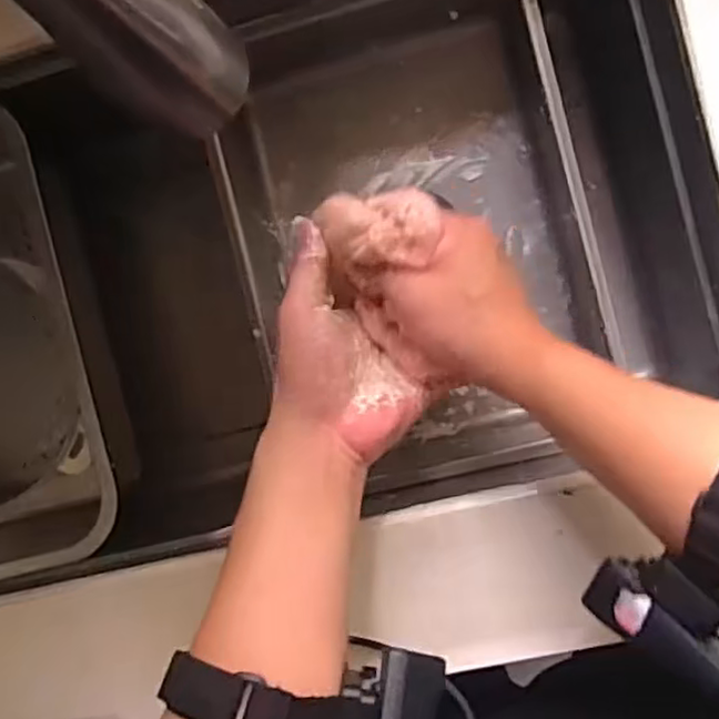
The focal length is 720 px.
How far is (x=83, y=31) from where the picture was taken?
7.70 inches

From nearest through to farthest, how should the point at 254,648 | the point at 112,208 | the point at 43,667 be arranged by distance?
the point at 254,648
the point at 43,667
the point at 112,208

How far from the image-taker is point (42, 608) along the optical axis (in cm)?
55.6

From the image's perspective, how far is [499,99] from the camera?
56.6 centimetres

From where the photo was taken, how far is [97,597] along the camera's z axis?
0.561 metres

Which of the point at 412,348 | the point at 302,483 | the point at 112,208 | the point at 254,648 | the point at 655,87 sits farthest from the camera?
the point at 112,208

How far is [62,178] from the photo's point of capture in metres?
0.598

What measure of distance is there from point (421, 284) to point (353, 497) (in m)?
0.122

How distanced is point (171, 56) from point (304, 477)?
227 mm

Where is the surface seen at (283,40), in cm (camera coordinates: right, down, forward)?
(-6.2, -26.4, 58.1)

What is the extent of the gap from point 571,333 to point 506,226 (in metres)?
0.103

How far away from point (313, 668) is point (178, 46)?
26.7 cm

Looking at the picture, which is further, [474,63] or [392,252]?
[474,63]

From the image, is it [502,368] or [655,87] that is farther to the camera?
[655,87]

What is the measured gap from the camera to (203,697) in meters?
0.321

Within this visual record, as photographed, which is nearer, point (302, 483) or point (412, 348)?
point (302, 483)

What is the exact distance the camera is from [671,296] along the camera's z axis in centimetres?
58.6

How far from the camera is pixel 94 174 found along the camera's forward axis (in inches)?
24.81

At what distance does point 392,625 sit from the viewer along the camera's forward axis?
468mm

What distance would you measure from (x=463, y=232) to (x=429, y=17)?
249mm

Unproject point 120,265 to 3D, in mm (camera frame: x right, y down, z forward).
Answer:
(-217, -86, 654)

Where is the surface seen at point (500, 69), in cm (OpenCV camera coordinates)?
(11.3, -23.1, 55.7)

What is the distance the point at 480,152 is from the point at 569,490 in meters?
0.286
